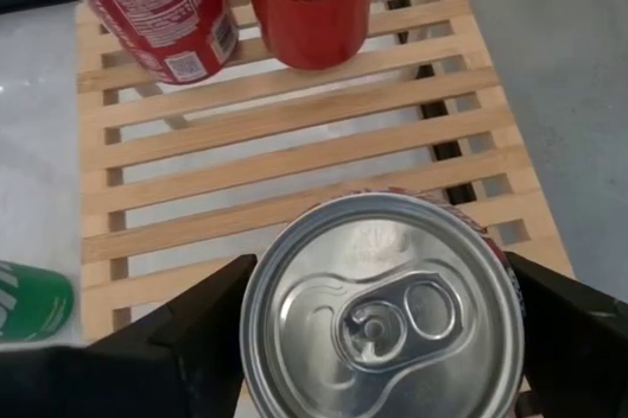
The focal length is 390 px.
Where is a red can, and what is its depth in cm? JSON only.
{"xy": [314, 30], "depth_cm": 20.0}
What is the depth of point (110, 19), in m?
0.181
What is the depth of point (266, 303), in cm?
8.1
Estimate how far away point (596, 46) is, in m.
1.345
